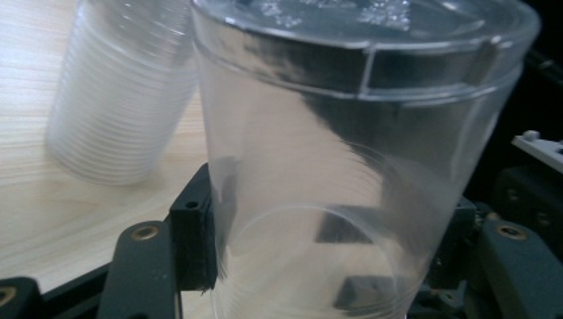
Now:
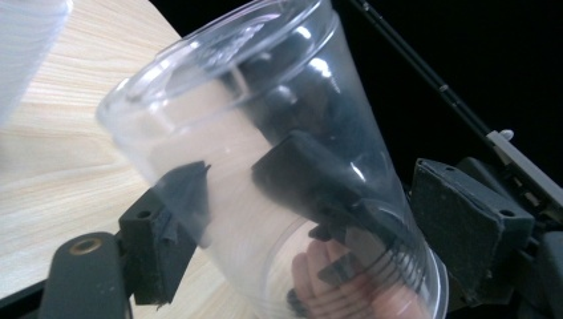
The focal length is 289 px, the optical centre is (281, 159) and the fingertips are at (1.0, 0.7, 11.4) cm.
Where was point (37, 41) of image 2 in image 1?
[184, 93]
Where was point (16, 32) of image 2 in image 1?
[175, 88]
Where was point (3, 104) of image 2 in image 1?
[162, 142]
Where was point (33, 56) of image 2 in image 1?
[182, 104]
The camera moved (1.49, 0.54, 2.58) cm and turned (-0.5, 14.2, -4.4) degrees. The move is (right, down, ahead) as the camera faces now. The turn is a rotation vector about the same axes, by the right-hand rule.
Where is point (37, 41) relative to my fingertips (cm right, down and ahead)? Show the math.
Match in image 1: (184, 93)
Lens distortion: small
With the camera's turn undone = (184, 93) rotated by (0.5, -14.2, 4.4) degrees = (101, 71)
Disparity in x = 101 − 37 = 64 px
Pixels from centre = 101 − 281 = -180 px
Depth = (focal length × move right − pixels from centre × move ahead) ÷ disparity = (289 × 1.49 − (-180) × 2.58) ÷ 64 = (430.61 − (-464.4)) ÷ 64 = 895.01 ÷ 64 = 14.0 cm
Right of the camera = (x − centre x) × depth ÷ focal length = (37 − 281) × 14.0 ÷ 289 = -11.8 cm
Down from the camera = (y − centre y) × depth ÷ focal length = (41 − 159) × 14.0 ÷ 289 = -5.7 cm
From the fingertips = (right, down, depth) − fingertips = (-11.8, -5.7, 14.0) − (1.0, 0.7, 11.4) = (-12.8, -6.4, 2.6) cm
Between the fingers? no
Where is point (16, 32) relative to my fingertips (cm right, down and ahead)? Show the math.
Match in image 1: (175, 88)
Lens distortion: small
With the camera's turn undone = (175, 88) rotated by (0.5, -14.2, 4.4) degrees = (90, 64)
Disparity in x = 90 − 16 = 74 px
Pixels from centre = 90 − 281 = -191 px
Depth = (focal length × move right − pixels from centre × move ahead) ÷ disparity = (289 × 1.49 − (-191) × 2.58) ÷ 74 = (430.61 − (-492.78)) ÷ 74 = 923.39 ÷ 74 = 12.5 cm
Right of the camera = (x − centre x) × depth ÷ focal length = (16 − 281) × 12.5 ÷ 289 = -11.5 cm
Down from the camera = (y − centre y) × depth ÷ focal length = (32 − 159) × 12.5 ÷ 289 = -5.5 cm
From the fingertips = (right, down, depth) − fingertips = (-11.5, -5.5, 12.5) − (1.0, 0.7, 11.4) = (-12.5, -6.2, 1.1) cm
Between the fingers? no
